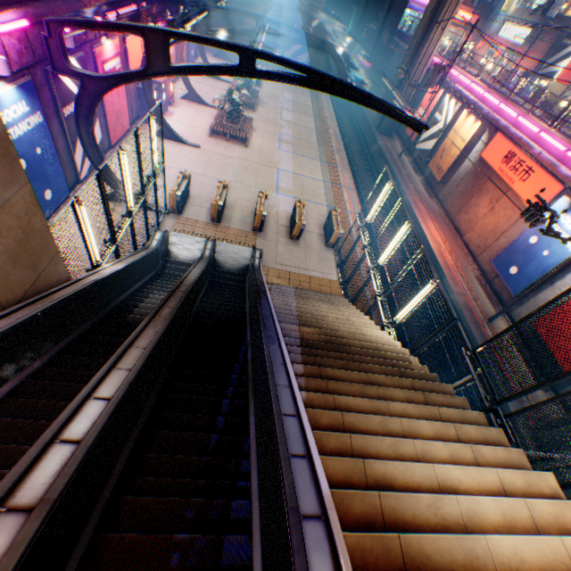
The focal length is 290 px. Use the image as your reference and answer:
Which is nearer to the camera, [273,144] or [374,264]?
[374,264]

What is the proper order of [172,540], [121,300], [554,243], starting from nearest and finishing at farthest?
1. [172,540]
2. [121,300]
3. [554,243]

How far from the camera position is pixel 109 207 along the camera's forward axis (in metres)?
7.69

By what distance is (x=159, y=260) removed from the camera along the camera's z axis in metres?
11.1

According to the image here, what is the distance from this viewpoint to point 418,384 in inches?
238

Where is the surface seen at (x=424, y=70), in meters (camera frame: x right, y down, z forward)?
(12.51, -19.42, 25.73)

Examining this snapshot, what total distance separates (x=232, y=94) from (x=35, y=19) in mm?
11336

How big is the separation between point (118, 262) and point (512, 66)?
4910 centimetres

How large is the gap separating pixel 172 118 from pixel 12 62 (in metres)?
12.6

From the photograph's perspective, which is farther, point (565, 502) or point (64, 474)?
point (565, 502)

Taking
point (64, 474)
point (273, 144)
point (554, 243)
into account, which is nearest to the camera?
point (64, 474)

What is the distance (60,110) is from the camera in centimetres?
1093

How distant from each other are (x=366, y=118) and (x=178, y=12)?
22.2 meters

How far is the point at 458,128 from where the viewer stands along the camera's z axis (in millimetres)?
20891

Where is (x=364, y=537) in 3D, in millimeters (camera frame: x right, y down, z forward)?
(756, 2412, 2732)

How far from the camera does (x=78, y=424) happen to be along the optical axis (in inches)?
99.9

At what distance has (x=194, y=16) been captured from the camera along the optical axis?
12.5 m

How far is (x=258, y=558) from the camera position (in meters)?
2.54

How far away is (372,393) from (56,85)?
47.9ft

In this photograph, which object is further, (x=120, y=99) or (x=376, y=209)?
(x=120, y=99)

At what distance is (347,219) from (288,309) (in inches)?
405

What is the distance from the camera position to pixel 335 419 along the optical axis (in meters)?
4.36

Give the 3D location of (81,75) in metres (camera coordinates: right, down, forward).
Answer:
(-6.84, -7.05, 9.59)
